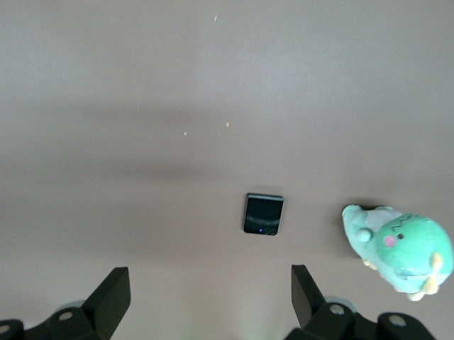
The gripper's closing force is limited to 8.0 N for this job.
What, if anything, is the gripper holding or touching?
The gripper isn't holding or touching any object.
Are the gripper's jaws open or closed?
Open
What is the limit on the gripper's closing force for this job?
8.0 N
Estimate the camera's range to the plush toy at [400, 248]. Answer in cm. Reply in plain English.
About 40.7 cm from the camera.
Am I to the right of the plush toy at [400, 248], meaning I should slide left? (Y/N)
N
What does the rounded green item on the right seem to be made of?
Soft plush fabric
